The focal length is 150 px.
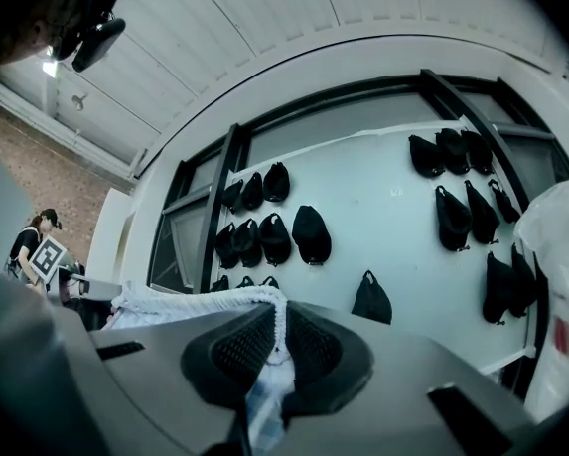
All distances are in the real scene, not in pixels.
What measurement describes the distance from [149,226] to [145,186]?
43.8 centimetres

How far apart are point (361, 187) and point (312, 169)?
290mm

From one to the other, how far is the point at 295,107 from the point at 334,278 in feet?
4.28

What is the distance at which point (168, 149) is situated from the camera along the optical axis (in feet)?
4.65

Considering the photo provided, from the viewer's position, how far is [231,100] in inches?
39.74

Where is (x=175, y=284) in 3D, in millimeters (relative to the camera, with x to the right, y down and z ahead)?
(-1155, 601, 1333)

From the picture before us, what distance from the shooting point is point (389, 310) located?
386mm

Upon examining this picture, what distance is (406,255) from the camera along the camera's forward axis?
1.574 feet

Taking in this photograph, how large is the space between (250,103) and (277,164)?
2.463ft

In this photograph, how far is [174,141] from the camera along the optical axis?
1330 millimetres

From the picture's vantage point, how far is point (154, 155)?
5.059 ft

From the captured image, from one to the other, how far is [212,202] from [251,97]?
3.049 feet

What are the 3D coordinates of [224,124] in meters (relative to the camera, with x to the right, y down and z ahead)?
(-0.570, -0.993, 1.224)

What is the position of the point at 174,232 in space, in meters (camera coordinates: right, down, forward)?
(-1.184, 0.053, 1.408)

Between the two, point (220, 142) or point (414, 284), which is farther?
point (220, 142)

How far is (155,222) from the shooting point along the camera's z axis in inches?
50.97

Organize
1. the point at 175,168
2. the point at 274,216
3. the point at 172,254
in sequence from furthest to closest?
1. the point at 175,168
2. the point at 172,254
3. the point at 274,216

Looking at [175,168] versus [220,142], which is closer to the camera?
[220,142]

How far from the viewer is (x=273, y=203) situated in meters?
0.84

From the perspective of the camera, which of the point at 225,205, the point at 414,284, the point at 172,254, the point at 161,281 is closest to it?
the point at 414,284

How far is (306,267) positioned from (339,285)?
6.27 inches

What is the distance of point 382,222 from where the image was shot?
0.56 m

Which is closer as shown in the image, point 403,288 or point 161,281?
point 403,288
